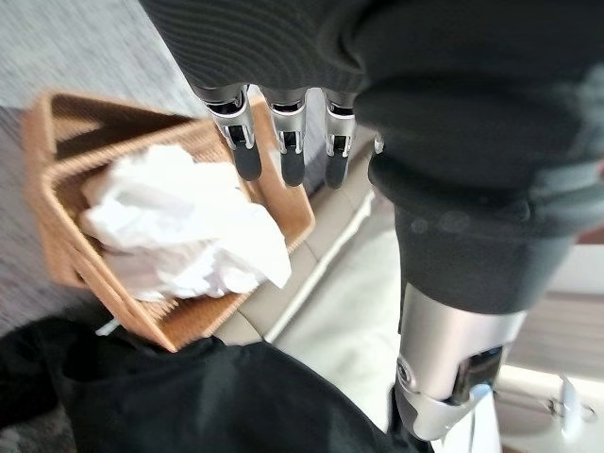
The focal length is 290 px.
Comparing the surface at <155, 303> and the surface at <436, 294>, the more distant object is the surface at <155, 303>.
The distance from the camera to the surface at <237, 103> is 4.6 in.
Along the camera's viewing axis, the surface at <322, 302> is 23.6 in out.
